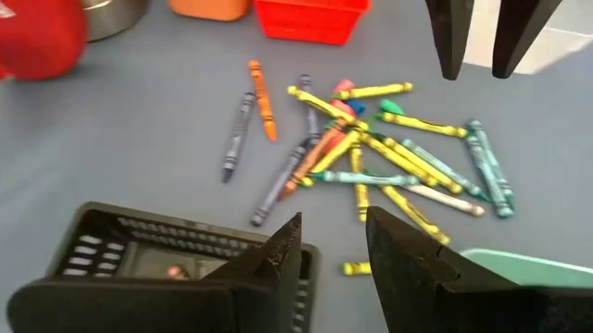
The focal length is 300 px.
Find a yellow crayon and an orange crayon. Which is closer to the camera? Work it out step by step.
Yellow crayon: at (412, 214), depth ≈ 24.9 cm
Orange crayon: at (266, 114), depth ≈ 27.8 cm
Depths: 24.9 < 27.8
Answer: yellow crayon
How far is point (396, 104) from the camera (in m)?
0.298
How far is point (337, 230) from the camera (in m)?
0.246
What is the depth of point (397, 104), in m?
0.300
